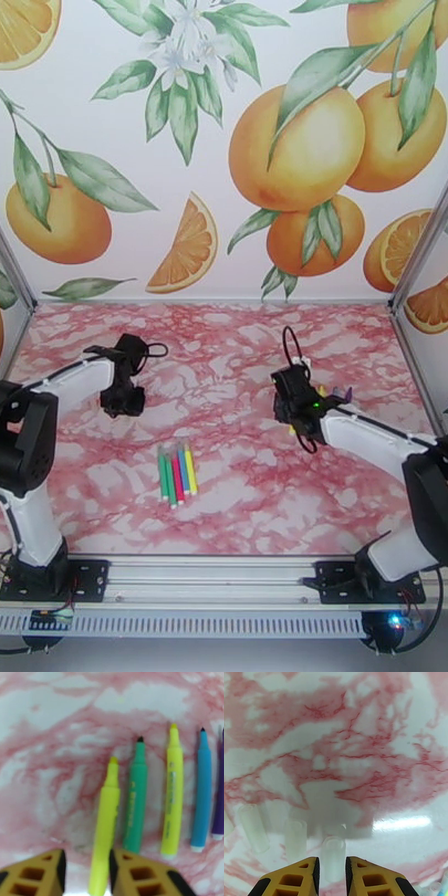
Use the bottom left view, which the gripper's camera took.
remaining end effector advance to the yellow pen at (109, 809) (meters)?
=> 0.048
Is the yellow pen at (109, 809) left or right of the gripper, and by how much (meters)? Use signs: + is right.
=> 0.013
